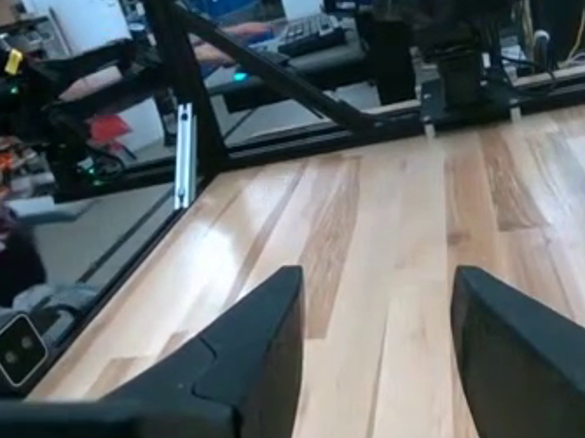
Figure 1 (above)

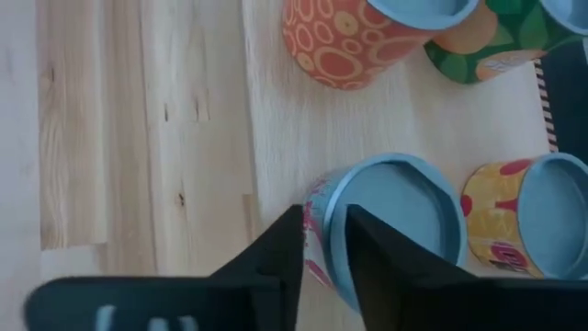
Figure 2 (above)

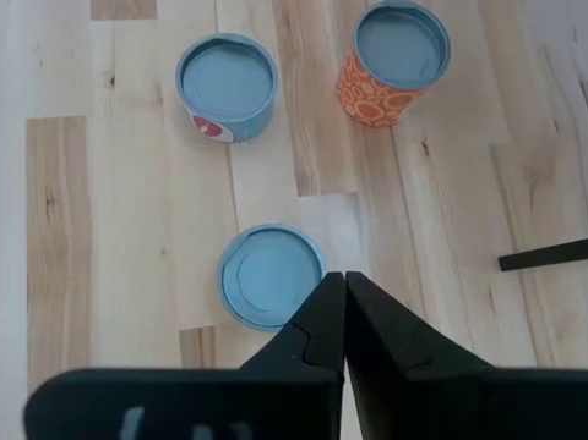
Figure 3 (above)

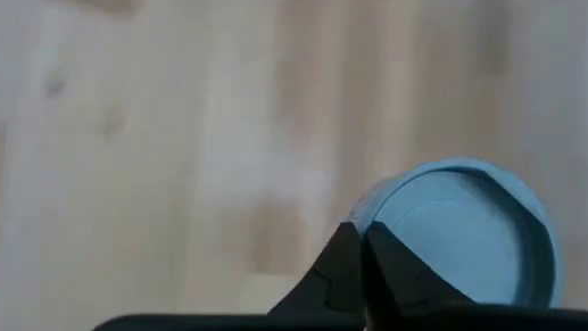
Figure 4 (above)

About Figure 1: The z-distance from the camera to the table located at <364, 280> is 18.1 inches.
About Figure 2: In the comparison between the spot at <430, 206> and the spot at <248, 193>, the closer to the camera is the spot at <430, 206>.
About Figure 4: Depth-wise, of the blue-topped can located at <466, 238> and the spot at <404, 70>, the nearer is the blue-topped can located at <466, 238>.
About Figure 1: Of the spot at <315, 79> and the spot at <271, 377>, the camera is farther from the spot at <315, 79>.
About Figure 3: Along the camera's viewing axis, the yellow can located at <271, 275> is 9.6 inches out.
